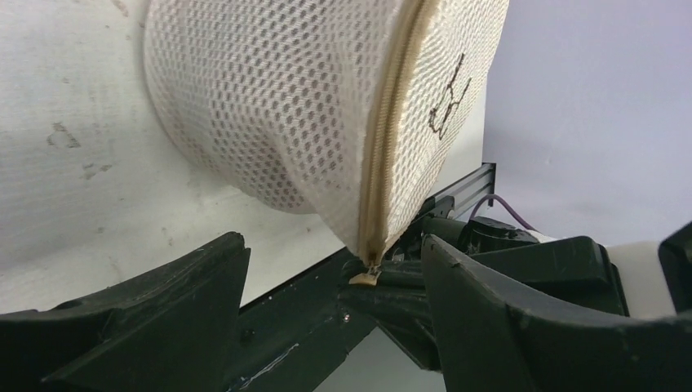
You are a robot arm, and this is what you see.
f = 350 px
What's the camera depth reading for the spot at (69, 78)? A rough figure will do.
Answer:
Around 7 in.
What is the distance between the spot at (69, 78) and the spot at (421, 89), measured point to point? A rough figure will do.
Answer:
Around 7 in.
How far away does the spot at (421, 89) sit from the point where this was shot? A rough figure will do.
Answer:
Around 5 in.
I'm trying to figure out if the spot at (162, 69) or the spot at (307, 158) is closer to the camera. Which?
Answer:
The spot at (307, 158).
Which one's nearer, the spot at (33, 131) or the spot at (482, 180)?
Answer:
The spot at (33, 131).
Could you work out the distance between the spot at (162, 69) and the spot at (299, 217)? A rough figure will do.
Answer:
Around 6 in.
How far do you reckon the spot at (482, 180) is from the spot at (307, 158)? A rough figure will do.
Answer:
Around 24 in.
